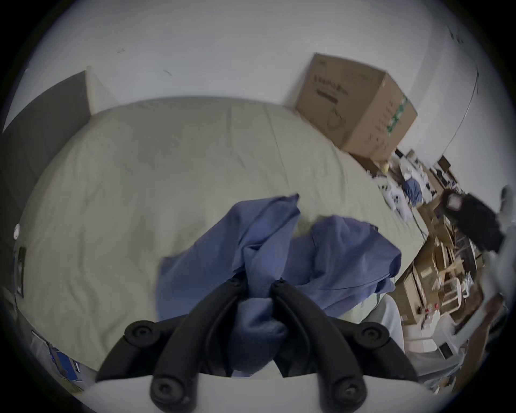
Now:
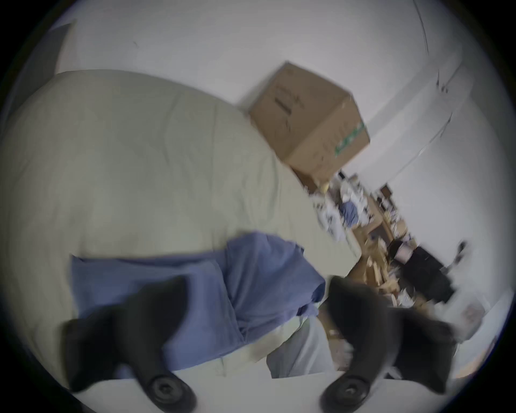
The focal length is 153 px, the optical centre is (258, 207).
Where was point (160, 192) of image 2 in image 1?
[247, 191]
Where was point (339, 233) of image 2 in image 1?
[406, 212]
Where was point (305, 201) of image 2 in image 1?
[370, 184]
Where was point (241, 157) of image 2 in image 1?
[305, 151]
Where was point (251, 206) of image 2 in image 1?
[325, 194]
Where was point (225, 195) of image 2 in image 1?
[302, 187]
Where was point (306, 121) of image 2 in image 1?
[353, 105]
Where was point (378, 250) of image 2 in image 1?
[444, 228]
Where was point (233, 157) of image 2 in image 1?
[298, 152]
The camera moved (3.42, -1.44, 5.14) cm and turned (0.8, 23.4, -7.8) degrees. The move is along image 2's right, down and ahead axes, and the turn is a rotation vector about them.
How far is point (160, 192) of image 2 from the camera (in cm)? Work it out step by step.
In image 1: (247, 191)
Lens distortion: too large to triangulate
Depth ~ 25.6 cm
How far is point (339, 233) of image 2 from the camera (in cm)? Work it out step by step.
In image 1: (406, 212)
Lens distortion: too large to triangulate
Depth ~ 69.5 cm
